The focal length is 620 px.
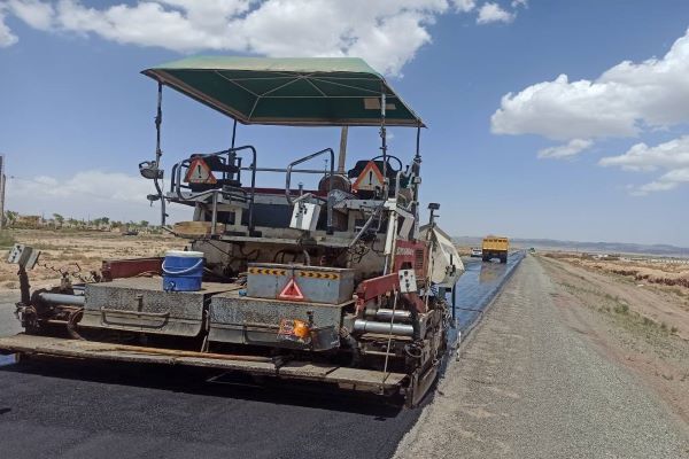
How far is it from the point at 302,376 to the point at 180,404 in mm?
1173

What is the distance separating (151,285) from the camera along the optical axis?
21.6ft

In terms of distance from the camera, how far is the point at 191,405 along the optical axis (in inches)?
221

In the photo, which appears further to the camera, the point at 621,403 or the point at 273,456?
the point at 621,403

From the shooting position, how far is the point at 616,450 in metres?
5.67

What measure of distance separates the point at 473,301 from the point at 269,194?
533 inches

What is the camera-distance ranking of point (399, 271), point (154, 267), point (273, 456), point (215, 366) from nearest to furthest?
1. point (273, 456)
2. point (215, 366)
3. point (399, 271)
4. point (154, 267)

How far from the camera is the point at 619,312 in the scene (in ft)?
74.6

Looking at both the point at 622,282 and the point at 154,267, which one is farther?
the point at 622,282

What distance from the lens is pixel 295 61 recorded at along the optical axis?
22.5ft

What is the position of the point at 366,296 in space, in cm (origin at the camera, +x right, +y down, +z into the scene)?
(22, 65, 601)

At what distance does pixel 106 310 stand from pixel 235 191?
6.82 ft

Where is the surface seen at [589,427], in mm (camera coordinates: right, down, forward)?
(2497, 2018, 6305)

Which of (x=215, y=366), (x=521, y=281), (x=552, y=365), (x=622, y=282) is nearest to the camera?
(x=215, y=366)

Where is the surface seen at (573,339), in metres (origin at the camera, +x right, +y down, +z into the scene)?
(4.84, 2.32, 13.09)

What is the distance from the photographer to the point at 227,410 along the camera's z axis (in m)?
5.56

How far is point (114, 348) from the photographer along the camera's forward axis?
600 cm

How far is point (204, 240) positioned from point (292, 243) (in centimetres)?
100

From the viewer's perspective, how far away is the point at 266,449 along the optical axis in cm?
468

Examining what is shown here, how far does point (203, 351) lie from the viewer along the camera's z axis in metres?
5.99

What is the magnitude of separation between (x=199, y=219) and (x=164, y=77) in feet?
5.66

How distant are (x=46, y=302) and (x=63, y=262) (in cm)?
2070

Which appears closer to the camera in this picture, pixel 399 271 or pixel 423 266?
pixel 399 271
